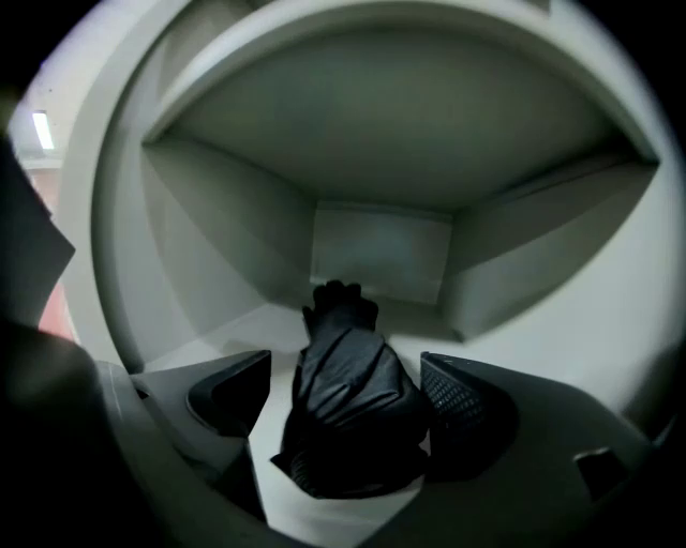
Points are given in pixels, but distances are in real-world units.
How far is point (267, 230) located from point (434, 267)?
347mm

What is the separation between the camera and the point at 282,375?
12.7 centimetres

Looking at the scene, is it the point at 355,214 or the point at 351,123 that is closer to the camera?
the point at 351,123

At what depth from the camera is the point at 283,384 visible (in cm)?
11.7

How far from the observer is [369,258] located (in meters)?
0.38

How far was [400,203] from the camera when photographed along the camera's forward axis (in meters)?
0.30

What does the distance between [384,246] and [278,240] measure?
8.98 inches

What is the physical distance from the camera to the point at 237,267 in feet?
0.64

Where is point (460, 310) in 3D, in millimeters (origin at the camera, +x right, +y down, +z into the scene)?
(191, 63, 227)

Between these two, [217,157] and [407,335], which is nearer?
[217,157]

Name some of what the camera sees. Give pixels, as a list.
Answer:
- umbrella (348,412)

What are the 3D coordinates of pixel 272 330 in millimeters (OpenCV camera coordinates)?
(-92, 76, 196)

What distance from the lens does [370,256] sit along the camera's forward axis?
1.232 ft

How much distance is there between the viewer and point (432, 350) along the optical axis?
18.1 centimetres

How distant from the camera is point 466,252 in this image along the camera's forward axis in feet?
0.78

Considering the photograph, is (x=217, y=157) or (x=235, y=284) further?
(x=235, y=284)

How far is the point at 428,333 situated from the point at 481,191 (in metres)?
0.21

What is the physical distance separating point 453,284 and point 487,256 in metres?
0.11
